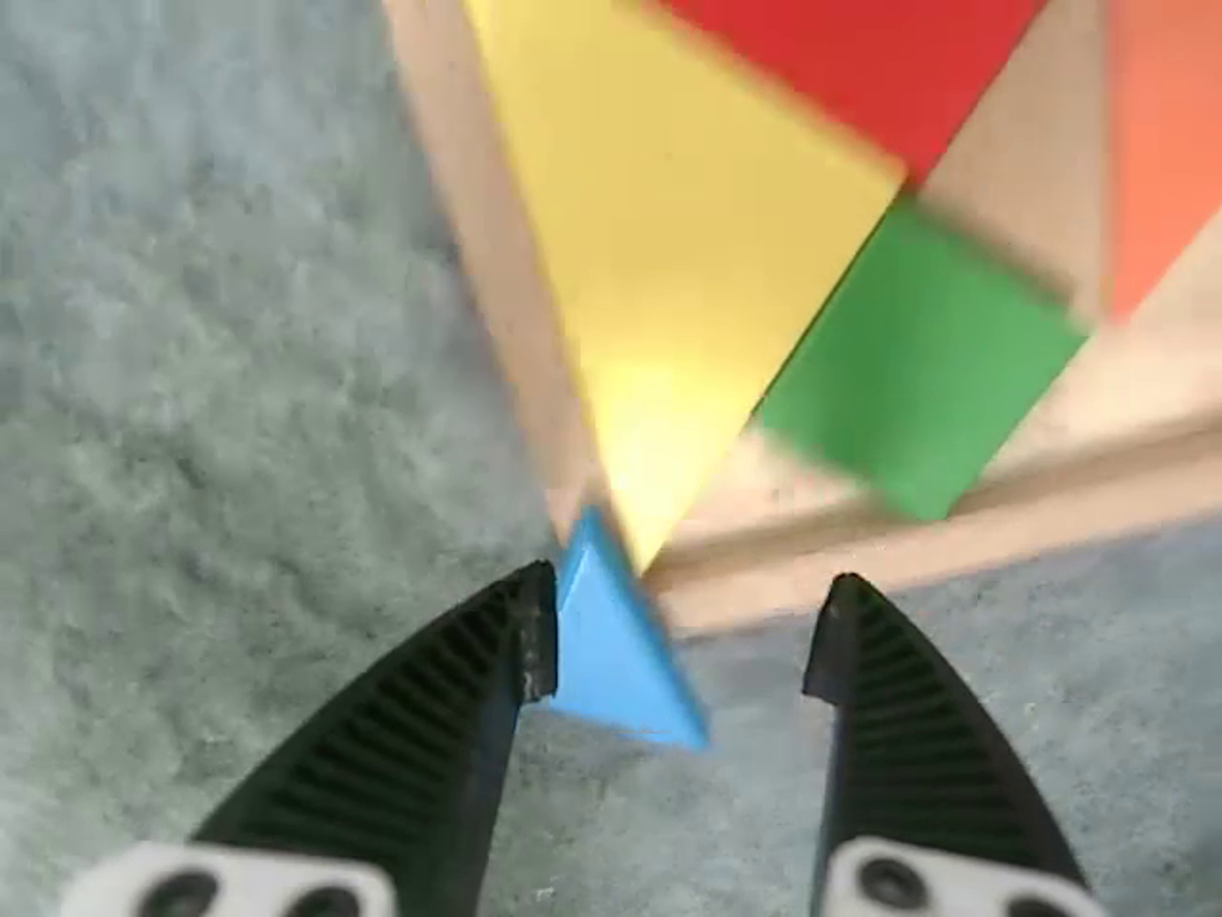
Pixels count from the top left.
Question: If the robot grabbed the green square seen at (936, 344) when it meant to grab the blue triangle seen at (621, 679), did it err to the left or right?
Answer: right

Question: A horizontal line sweeps up the photo from the bottom edge. Which of the blue triangle seen at (621, 679) or the green square seen at (936, 344) does it touch first?
Answer: the blue triangle

Question: If you extend the line from the blue triangle seen at (621, 679) through the green square seen at (936, 344) beyond the green square seen at (936, 344), does it keep heading left or right horizontally?
Answer: right

